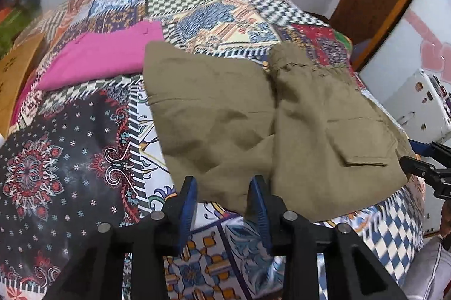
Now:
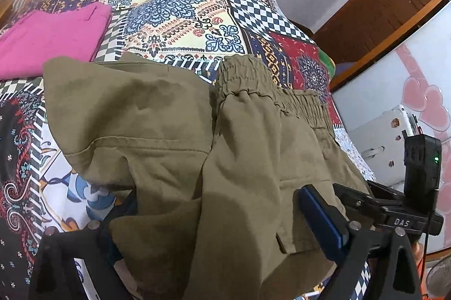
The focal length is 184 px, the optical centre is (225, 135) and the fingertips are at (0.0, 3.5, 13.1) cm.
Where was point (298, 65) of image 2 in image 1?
[319, 45]
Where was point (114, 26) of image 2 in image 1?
[169, 36]
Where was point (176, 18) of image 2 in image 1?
[222, 23]
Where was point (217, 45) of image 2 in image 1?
[257, 38]
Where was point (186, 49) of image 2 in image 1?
[238, 43]
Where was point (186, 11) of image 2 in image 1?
[227, 17]
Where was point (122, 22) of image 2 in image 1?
[175, 32]
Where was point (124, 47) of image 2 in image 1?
[188, 47]
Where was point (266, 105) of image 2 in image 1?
[307, 71]
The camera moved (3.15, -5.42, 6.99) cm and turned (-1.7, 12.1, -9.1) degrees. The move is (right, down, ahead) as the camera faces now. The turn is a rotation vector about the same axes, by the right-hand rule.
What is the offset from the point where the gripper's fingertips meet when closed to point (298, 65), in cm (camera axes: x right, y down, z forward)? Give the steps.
Same point in image 1: (319, 45)
Lens distortion: too large to triangulate
Depth by eye ≈ 29.9 cm
Right of the camera ≈ 13.2 cm
Down from the camera ≈ -12.7 cm
From the fingertips = (right, down, depth) - fingertips = (13.2, -12.7, 29.9) - (0.0, 3.5, 13.1) = (13.2, -16.2, 16.8) cm
Is that point where the fingertips would close? no
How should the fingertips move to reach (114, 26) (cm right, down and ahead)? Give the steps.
Same point in image 1: (169, 36)
Lens distortion: too large to triangulate
Depth by eye ≈ 20.2 cm
Right of the camera ≈ -16.6 cm
Down from the camera ≈ -16.3 cm
From the fingertips = (right, down, depth) - fingertips = (-16.6, -16.3, 20.2) - (0.0, 3.5, 13.1) = (-16.6, -19.8, 7.1) cm
Is that point where the fingertips would close? no
